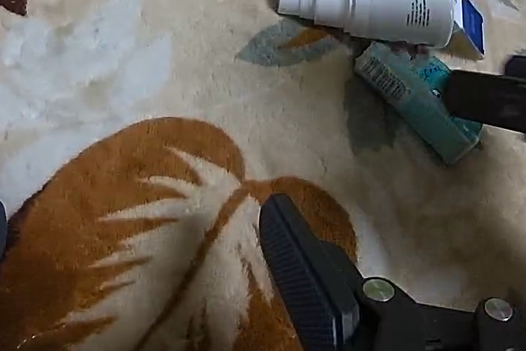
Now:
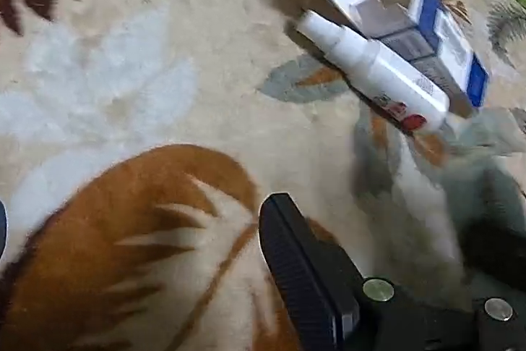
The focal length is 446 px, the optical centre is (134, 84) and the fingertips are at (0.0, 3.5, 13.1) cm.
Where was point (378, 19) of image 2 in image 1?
out of view
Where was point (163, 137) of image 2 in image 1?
[141, 112]
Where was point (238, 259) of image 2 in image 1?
[226, 226]
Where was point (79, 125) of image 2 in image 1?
[55, 110]
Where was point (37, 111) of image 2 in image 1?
[14, 102]
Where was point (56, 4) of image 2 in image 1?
out of view
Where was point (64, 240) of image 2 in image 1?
[45, 220]
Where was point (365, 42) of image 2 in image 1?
out of view
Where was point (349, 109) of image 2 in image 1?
[338, 66]
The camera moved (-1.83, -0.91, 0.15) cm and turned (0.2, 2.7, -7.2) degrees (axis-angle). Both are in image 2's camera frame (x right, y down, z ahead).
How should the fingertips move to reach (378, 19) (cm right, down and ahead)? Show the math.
In image 1: out of view, so can't triangulate
Estimated depth ≈ 20.9 cm
Right of the camera ≈ 12.9 cm
Down from the camera ≈ -3.4 cm
Offset = (right, down, depth) - fingertips = (12.9, -3.4, 20.9) - (0.0, 3.5, 13.1) = (12.9, -6.9, 7.8) cm
If I closed now, would that point be between the fingertips? no
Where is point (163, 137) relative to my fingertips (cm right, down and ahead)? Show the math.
In image 1: (141, 112)
Lens distortion: small
With the camera's turn undone = (141, 112) rotated by (-0.2, -2.7, 7.2) degrees = (116, 113)
Shift in x = 116 - 163 = -47 px
Pixels from centre = 116 - 134 = -18 px
Depth = (focal length · move right - pixels from centre · move ahead) / shift = (446 · (-1.83) - (-18) · 0.15) / (-47) = (-816.18 - (-2.7)) / (-47) = -813.48 / (-47) = 17.3 cm
Right of the camera = (x - centre x) · depth / focal length = (163 - 134) · 17.3 / 446 = 1.1 cm
Down from the camera = (y - centre y) · depth / focal length = (137 - 84) · 17.3 / 446 = 2.1 cm
Offset = (right, down, depth) - fingertips = (1.1, 2.1, 17.3) - (0.0, 3.5, 13.1) = (1.1, -1.4, 4.2) cm
If I closed now, would that point be between the fingertips? no
